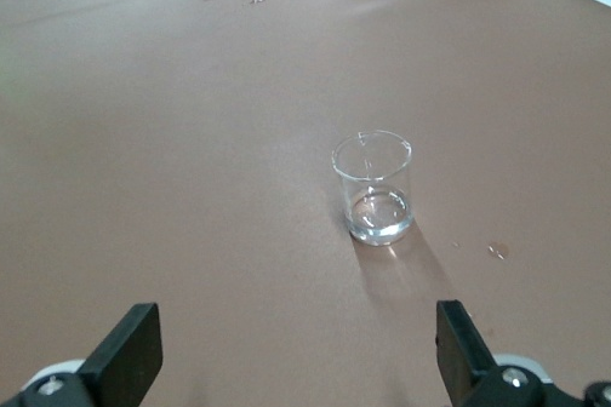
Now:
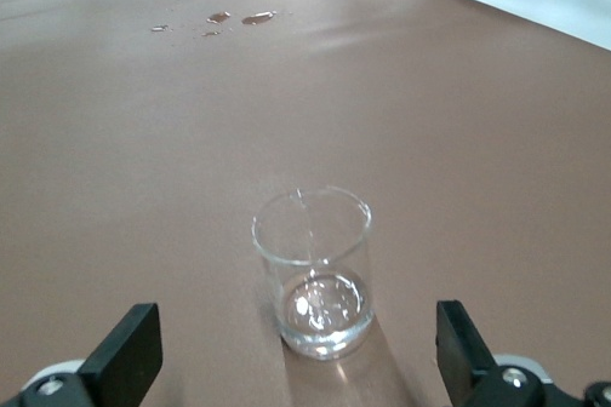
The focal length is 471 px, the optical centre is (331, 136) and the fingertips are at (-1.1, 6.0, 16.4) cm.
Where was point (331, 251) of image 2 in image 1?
[383, 173]
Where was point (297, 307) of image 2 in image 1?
[362, 212]
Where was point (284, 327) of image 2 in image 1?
[353, 224]
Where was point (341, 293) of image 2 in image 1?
[390, 204]
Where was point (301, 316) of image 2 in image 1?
[364, 218]
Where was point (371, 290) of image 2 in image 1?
[411, 202]
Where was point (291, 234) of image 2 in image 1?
[352, 165]
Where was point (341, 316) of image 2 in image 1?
[392, 216]
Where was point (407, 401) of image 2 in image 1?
[439, 271]
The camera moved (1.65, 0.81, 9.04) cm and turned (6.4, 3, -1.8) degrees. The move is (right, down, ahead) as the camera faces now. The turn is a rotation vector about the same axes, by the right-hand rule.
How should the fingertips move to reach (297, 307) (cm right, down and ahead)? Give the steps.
Match in image 1: (362, 212)
Lens distortion: small
With the camera's turn undone = (362, 212) rotated by (-6.4, -3, 1.8) degrees = (334, 268)
Parallax in y = 268 - 307 = -39 px
Pixels from centre = 268 - 136 = 132 px
Depth = (focal length * move down - pixels from centre * move ahead) / parallax = (471 * 0.81 - 132 * 9.04) / (-39) = (381.51 - 1193.28) / (-39) = -811.77 / (-39) = 20.8 cm
Right of the camera = (x - centre x) * depth / focal length = (297 - 331) * 20.8 / 471 = -1.5 cm
Down from the camera = (y - centre y) * depth / focal length = (307 - 136) * 20.8 / 471 = 7.6 cm
Offset = (right, down, depth) - fingertips = (-1.5, 7.6, 20.8) - (-1.1, 6.0, 16.4) = (-0.4, 1.6, 4.4) cm
Between the fingers? no
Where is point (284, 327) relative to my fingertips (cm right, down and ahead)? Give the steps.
Match in image 1: (353, 224)
Lens distortion: small
With the camera's turn undone = (353, 224) rotated by (-6.4, -3, 1.8) degrees = (325, 280)
Parallax in y = 280 - 327 = -47 px
Pixels from centre = 280 - 136 = 144 px
Depth = (focal length * move down - pixels from centre * move ahead) / parallax = (471 * 0.81 - 144 * 9.04) / (-47) = (381.51 - 1301.76) / (-47) = -920.25 / (-47) = 19.6 cm
Right of the camera = (x - centre x) * depth / focal length = (284 - 331) * 19.6 / 471 = -2.0 cm
Down from the camera = (y - centre y) * depth / focal length = (327 - 136) * 19.6 / 471 = 7.9 cm
Offset = (right, down, depth) - fingertips = (-2.0, 7.9, 19.6) - (-1.1, 6.0, 16.4) = (-0.9, 1.9, 3.2) cm
Between the fingers? no
